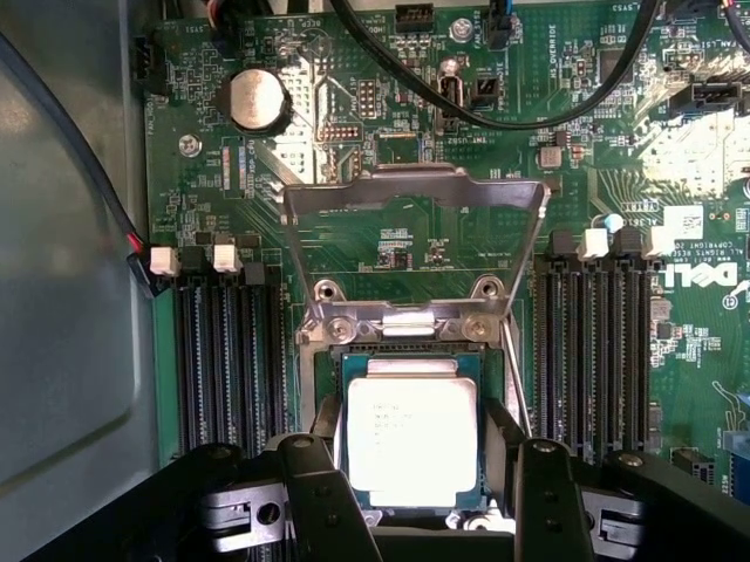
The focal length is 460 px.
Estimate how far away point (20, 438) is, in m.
0.11
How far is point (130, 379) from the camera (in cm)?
15.5
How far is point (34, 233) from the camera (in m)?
0.11
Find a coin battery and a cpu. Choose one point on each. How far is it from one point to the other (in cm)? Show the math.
Coin battery: at (259, 98), depth ≈ 15.5 cm
Cpu: at (411, 439), depth ≈ 14.3 cm
Difference across the image ≈ 12.2 cm
Depth difference = 15.5 − 14.3 = 1.2 cm
Straight-line distance = √(difference across the image² + depth difference²) = √(12.2² + 1.2²) = 12.3 cm
